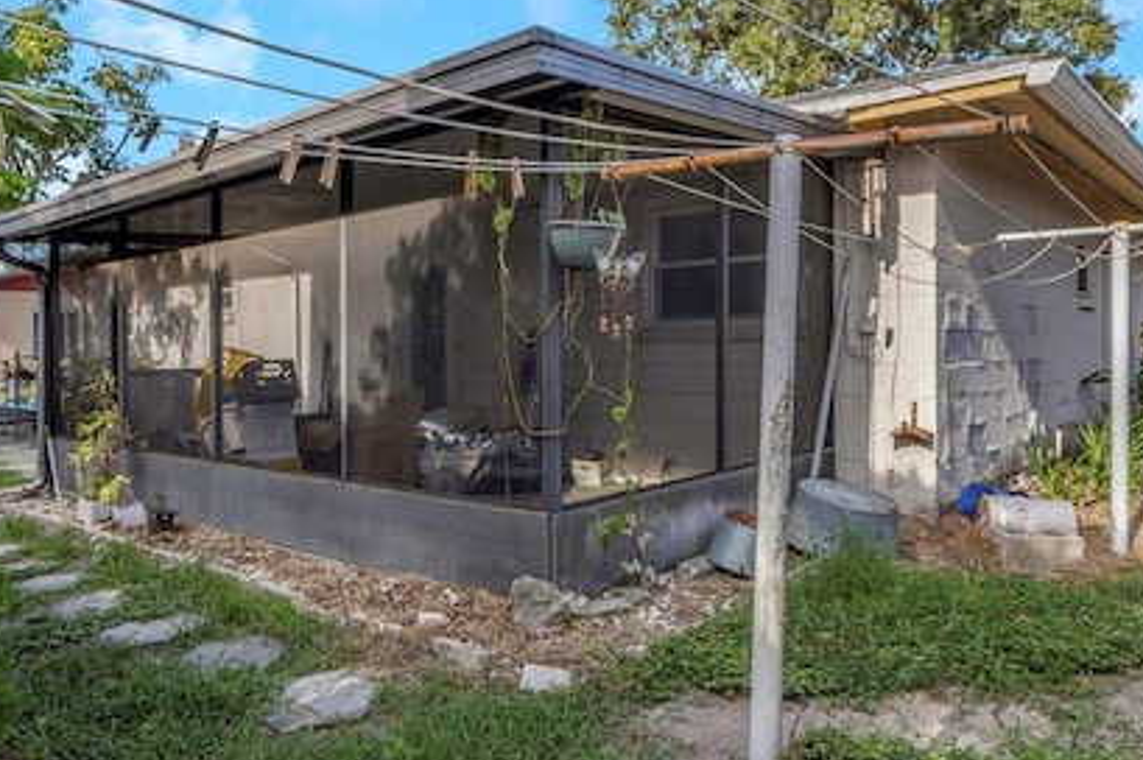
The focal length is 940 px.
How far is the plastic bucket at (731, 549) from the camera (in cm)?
517.8
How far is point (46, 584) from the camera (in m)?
5.25
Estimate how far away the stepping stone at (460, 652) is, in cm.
397.3
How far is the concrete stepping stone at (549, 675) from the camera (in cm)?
362.9
